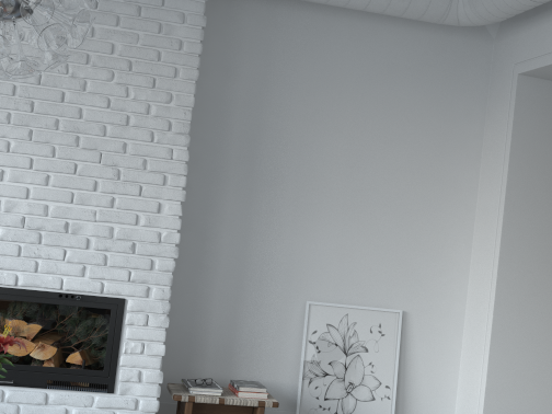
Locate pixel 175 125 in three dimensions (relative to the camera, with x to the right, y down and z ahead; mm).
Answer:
(-552, -451, 5367)

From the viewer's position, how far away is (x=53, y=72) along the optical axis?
17.2 ft

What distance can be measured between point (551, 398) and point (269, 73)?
2684 millimetres

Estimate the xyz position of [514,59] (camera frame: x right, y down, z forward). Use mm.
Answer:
(1504, -930, 6059)

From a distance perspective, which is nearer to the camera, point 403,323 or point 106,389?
point 106,389

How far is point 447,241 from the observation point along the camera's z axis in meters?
6.33

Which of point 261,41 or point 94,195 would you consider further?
point 261,41

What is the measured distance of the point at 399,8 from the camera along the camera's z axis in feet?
19.1

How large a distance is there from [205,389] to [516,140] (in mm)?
2426

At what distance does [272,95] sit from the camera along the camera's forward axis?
609cm

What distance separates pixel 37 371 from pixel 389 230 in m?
2.35

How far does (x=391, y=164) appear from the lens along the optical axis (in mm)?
6251

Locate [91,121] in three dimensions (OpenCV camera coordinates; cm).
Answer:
(-100, -47, 528)

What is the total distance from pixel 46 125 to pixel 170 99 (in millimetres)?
677

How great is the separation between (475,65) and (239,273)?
208cm

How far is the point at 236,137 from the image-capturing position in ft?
19.8

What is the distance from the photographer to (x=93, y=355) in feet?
17.4

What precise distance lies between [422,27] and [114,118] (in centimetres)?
219

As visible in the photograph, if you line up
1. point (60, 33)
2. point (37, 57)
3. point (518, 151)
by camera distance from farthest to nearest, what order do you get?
point (518, 151) → point (37, 57) → point (60, 33)

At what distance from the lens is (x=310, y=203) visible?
614 centimetres

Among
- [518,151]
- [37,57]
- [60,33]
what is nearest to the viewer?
[60,33]

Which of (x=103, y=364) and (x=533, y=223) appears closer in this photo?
(x=103, y=364)

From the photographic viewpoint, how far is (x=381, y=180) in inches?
246
